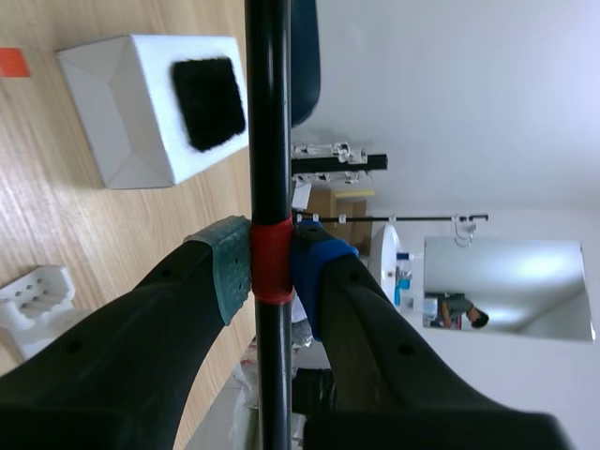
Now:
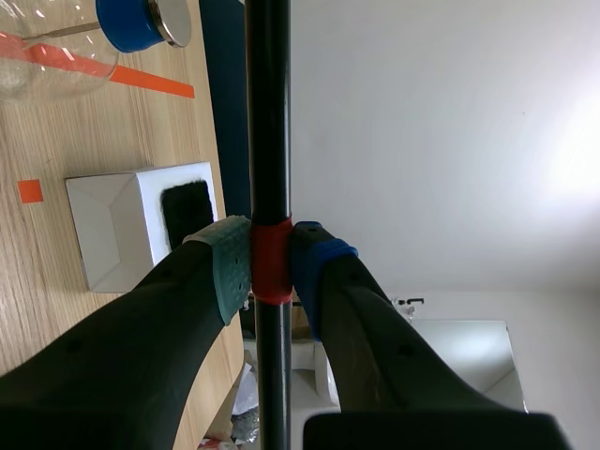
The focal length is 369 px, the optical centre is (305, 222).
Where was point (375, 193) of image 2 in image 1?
[441, 97]
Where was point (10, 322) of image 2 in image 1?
[13, 216]
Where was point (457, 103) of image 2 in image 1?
out of view
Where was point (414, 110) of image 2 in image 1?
out of view
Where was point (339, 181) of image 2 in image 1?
[400, 83]
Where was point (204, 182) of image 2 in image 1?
[229, 60]
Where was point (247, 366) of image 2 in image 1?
hidden
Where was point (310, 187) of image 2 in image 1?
[367, 91]
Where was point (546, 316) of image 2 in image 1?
out of view
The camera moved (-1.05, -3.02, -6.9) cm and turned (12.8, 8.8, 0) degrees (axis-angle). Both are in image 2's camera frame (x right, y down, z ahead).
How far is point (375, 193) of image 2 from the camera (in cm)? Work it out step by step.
Match in image 1: (441, 97)
Lens distortion: small
Without the rotation = (441, 97) rotated by (-12.8, -8.8, 0) degrees = (375, 187)
Disparity in y = 187 - 193 = -6 px, too small to triangulate
Depth by eye ≈ 182.3 cm
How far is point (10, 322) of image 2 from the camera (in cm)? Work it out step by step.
Match in image 1: (13, 216)
Lens distortion: too large to triangulate
Depth by eye ≈ 28.4 cm
